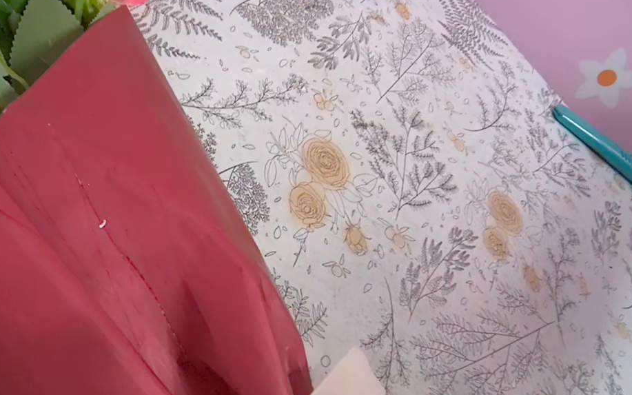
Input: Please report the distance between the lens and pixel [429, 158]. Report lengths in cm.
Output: 40.2
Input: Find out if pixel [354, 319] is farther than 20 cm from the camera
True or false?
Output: True
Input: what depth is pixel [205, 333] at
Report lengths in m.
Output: 0.174
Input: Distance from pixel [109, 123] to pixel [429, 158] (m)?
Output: 0.280
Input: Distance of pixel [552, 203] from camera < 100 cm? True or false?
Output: True
